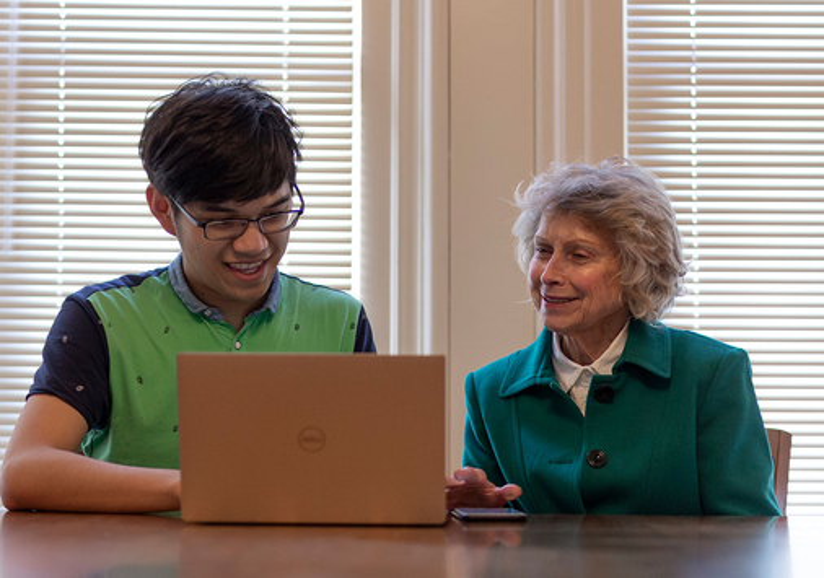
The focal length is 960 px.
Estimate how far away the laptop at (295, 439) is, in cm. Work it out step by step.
Edges: (178, 437), (445, 441)
True size across the view ≈ 37.1 cm
Size in the image = √((445 − 178)² + (441 − 437)²) = 267 px
Distance = focal length × true size ÷ size in the image = 960 × 37.1 ÷ 267 = 133.4 cm
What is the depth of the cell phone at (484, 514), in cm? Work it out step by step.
Edges: (451, 514), (526, 514)
True size across the view ≈ 11.5 cm
Size in the image = 526 − 451 = 75 px
Distance = focal length × true size ÷ size in the image = 960 × 11.5 ÷ 75 = 147.2 cm
